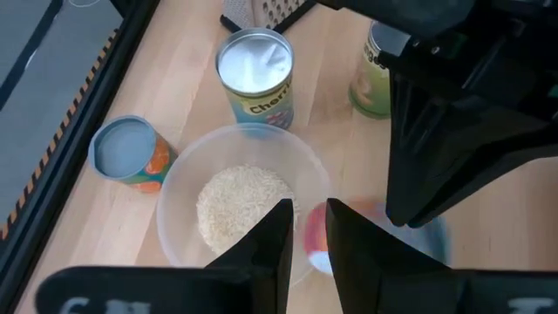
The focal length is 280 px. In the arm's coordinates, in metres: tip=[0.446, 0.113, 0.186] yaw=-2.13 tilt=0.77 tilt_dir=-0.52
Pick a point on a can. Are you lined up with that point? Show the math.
Can: pixel (255, 60)
Spot straight below the gripper: (299, 256)
Offset right in the picture ~ -0.036 m
Offset up in the picture ~ 0.150 m
Picture right, in the arm's axes = (cos(yaw), sin(yaw)) = (cos(-2.13), sin(-2.13)) = (-0.531, -0.848)
Picture up, in the arm's axes = (-sin(yaw), cos(yaw)) = (0.848, -0.531)
Move = offset right * picture right + offset up * picture up = -0.036 * (-0.531, -0.848) + 0.150 * (0.848, -0.531) = (0.146, -0.049) m
Target = tip + move = (0.446, 0.113) + (0.146, -0.049) = (0.592, 0.064) m
Distance to move = sqrt(0.146**2 + (-0.049)**2) = 0.154 m
Lined up (within 0.02 m)? 0.154 >= 0.02, so no
